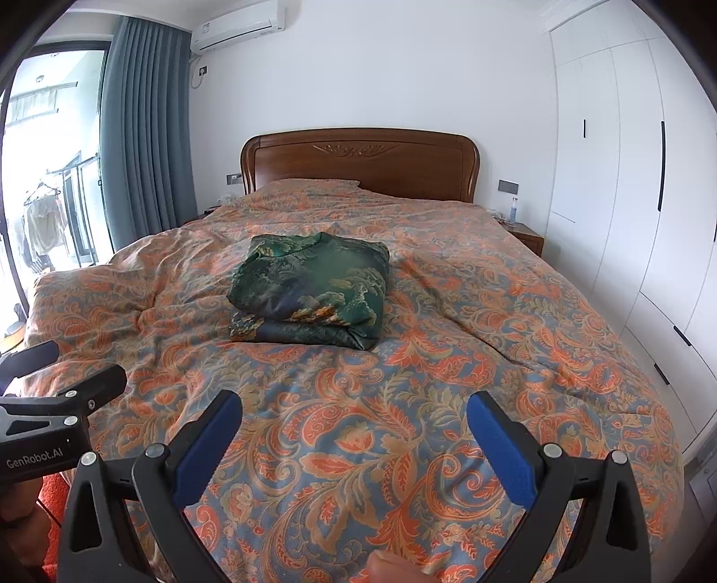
Where in the image do you see a nightstand, and how far from the camera (in cm)?
x=527, y=236, 167 cm

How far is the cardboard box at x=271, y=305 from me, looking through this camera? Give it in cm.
The camera can't see the cardboard box from here.

How far does the camera sit from the spot at pixel x=538, y=158? Give it in cm.
162 cm or so.

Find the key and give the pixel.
I don't see a key.

How much distance separates the camera from the spot at pixel x=406, y=290? Give it in cm.
It's about 58 cm away.

I'd like the distance from the camera to the wooden headboard at x=359, y=162. Give it in cm.
The wooden headboard at x=359, y=162 sits about 179 cm away.

